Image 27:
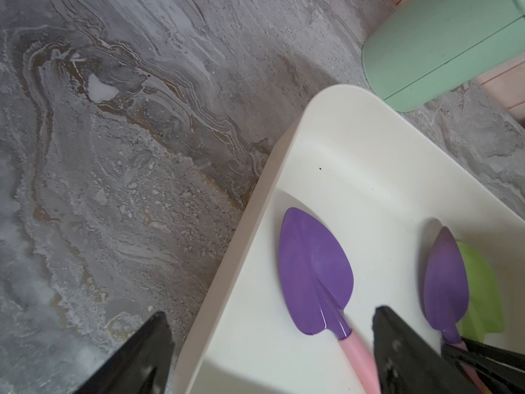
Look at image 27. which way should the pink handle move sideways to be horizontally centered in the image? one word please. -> left
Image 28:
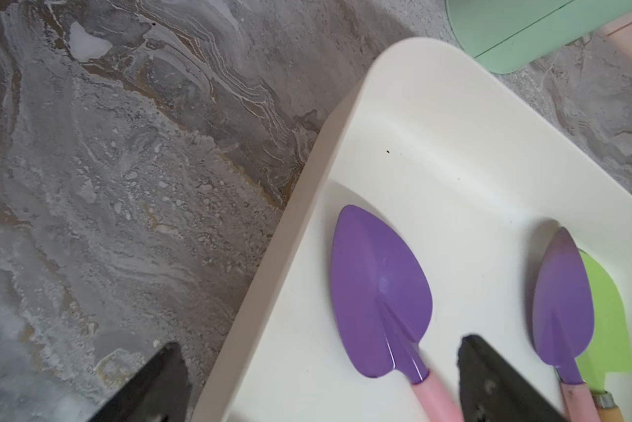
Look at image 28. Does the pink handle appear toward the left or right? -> right
